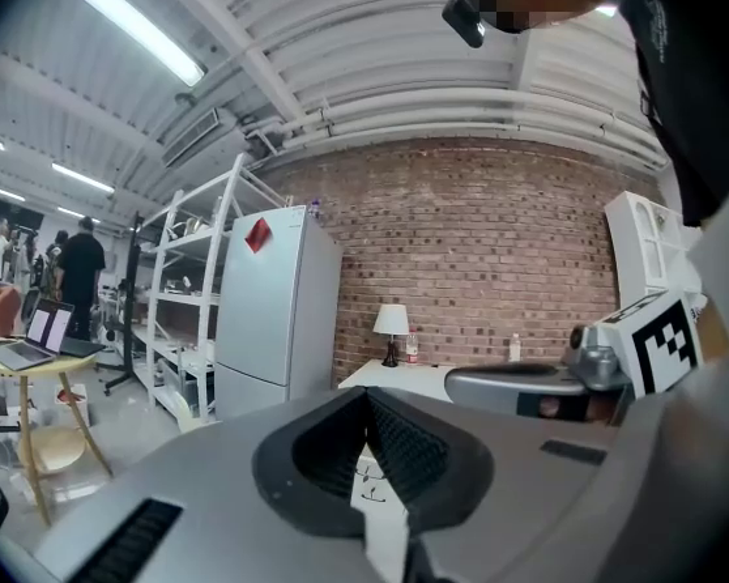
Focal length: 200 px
Is it the case that point x=425, y=114 lies farther from the camera than point x=302, y=243? Reply YES or NO.
YES
In this picture, how far from the camera is the desk @ x=395, y=378?
88.0 cm
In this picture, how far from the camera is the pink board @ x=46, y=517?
I can't find the pink board in this picture.
